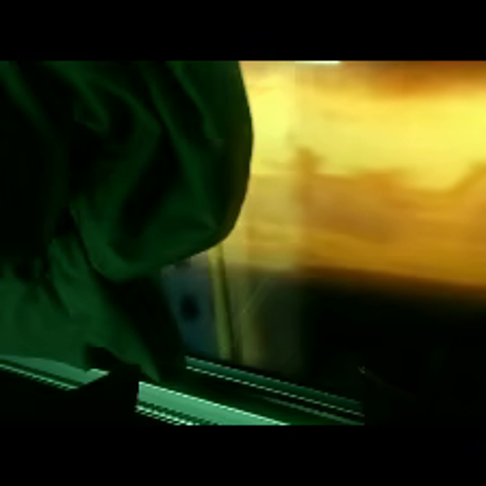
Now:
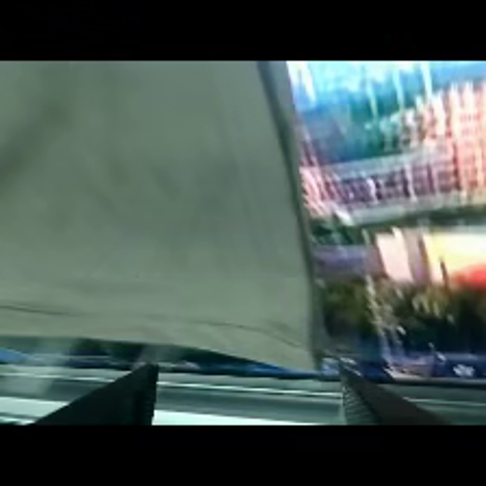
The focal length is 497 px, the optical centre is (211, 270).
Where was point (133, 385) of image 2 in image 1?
on the gripper
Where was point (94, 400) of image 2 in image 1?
on the gripper
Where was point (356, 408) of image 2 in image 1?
on the gripper
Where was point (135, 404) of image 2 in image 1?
on the gripper
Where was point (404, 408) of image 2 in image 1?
on the gripper
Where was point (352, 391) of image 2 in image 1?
on the gripper
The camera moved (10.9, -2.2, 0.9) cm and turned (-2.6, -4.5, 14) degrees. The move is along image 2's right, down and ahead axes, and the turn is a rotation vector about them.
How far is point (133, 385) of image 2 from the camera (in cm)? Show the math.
In image 1: it moves with the camera, so can't triangulate
Depth by eye ~ 14.2 cm
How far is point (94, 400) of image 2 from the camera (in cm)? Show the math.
In image 1: it moves with the camera, so can't triangulate
Depth by eye ~ 12.9 cm
